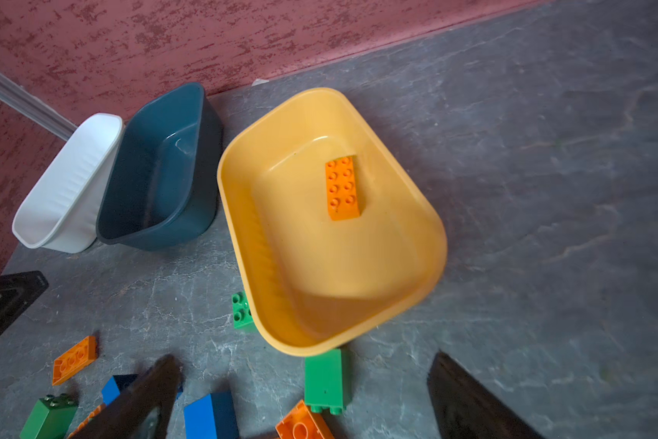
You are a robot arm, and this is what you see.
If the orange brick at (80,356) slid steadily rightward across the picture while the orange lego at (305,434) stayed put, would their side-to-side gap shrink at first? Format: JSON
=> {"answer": "yes"}
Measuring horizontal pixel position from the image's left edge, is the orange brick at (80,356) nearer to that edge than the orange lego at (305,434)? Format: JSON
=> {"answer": "yes"}
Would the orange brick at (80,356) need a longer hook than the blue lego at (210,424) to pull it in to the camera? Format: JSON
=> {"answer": "yes"}
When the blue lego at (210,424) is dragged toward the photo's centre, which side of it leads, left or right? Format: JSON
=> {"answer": "right"}
